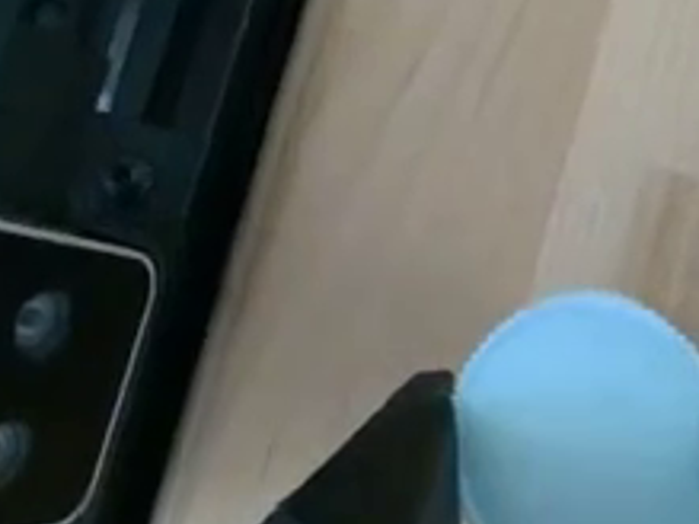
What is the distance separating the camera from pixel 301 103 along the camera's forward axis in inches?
6.82

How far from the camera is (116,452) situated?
0.165 m

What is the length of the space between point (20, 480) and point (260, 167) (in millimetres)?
61

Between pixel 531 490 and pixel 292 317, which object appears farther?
pixel 292 317

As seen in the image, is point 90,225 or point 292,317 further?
point 292,317

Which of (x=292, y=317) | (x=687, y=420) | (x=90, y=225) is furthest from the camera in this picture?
(x=292, y=317)

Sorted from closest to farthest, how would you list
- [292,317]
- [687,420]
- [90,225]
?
[687,420] < [90,225] < [292,317]

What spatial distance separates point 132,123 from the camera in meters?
0.166

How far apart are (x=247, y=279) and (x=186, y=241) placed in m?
0.012

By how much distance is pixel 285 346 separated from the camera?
0.556 feet

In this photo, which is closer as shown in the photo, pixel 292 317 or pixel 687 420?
pixel 687 420

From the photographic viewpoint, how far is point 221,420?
0.172 m

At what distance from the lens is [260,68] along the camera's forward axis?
6.83 inches

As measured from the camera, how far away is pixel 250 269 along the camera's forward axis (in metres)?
0.173

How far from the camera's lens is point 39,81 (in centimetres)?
14.5

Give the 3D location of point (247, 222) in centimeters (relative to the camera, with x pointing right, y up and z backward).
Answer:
(-1.6, 0.7, -17.4)

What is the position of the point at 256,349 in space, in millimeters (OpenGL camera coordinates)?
(-14, -14, -171)

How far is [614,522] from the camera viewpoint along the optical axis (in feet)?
0.306

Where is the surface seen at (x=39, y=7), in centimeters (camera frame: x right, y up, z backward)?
(-4.2, 3.5, -14.6)

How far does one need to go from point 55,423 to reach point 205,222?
41 mm

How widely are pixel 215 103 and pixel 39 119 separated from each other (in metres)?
0.033

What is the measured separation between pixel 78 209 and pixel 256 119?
3.8cm

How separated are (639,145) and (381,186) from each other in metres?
0.041
